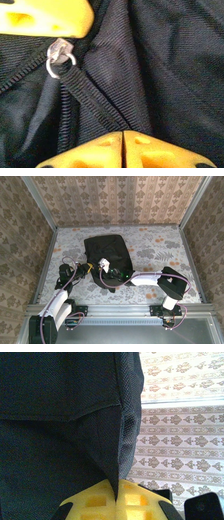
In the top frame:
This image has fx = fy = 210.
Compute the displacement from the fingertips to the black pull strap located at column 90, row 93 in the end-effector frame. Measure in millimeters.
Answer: 15 millimetres to the left, 17 millimetres up, 12 millimetres forward
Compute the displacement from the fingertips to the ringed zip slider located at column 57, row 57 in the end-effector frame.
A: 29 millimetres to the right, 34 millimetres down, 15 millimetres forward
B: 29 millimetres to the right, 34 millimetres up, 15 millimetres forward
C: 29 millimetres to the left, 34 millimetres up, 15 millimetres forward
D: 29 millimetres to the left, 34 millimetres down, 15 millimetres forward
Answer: C
